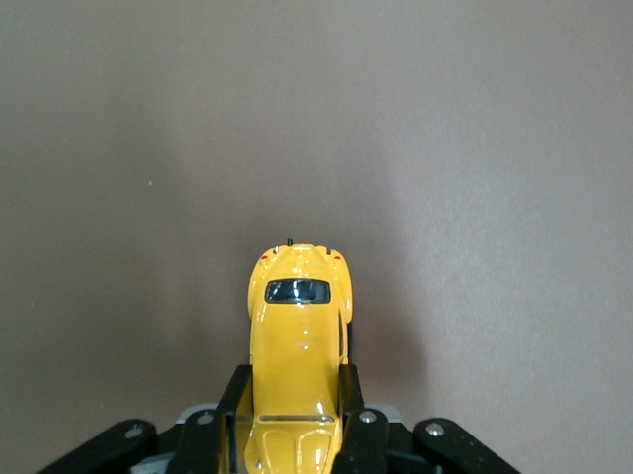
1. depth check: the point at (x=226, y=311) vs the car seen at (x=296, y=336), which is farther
The point at (x=226, y=311).
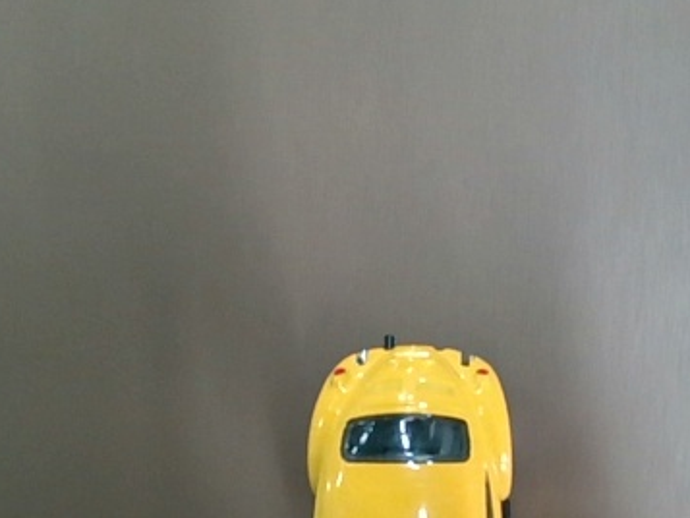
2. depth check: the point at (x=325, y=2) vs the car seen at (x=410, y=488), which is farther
The point at (x=325, y=2).
